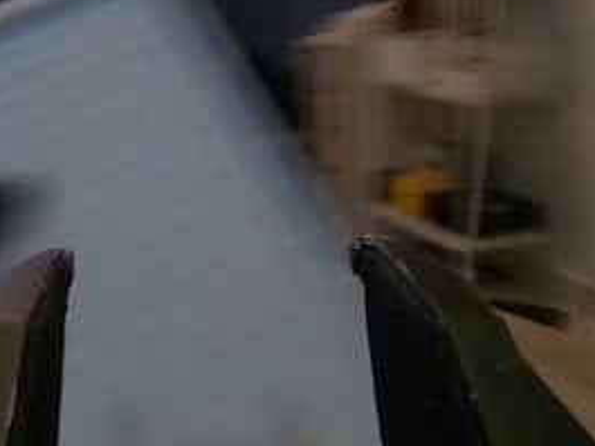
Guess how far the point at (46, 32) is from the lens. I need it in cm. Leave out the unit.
26
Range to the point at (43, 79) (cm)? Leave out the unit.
25
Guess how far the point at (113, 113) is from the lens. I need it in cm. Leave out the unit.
26
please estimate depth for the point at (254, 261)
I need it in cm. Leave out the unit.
26
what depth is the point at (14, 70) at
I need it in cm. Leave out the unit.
25
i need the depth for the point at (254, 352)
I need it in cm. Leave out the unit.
26
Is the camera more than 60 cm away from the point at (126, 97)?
No
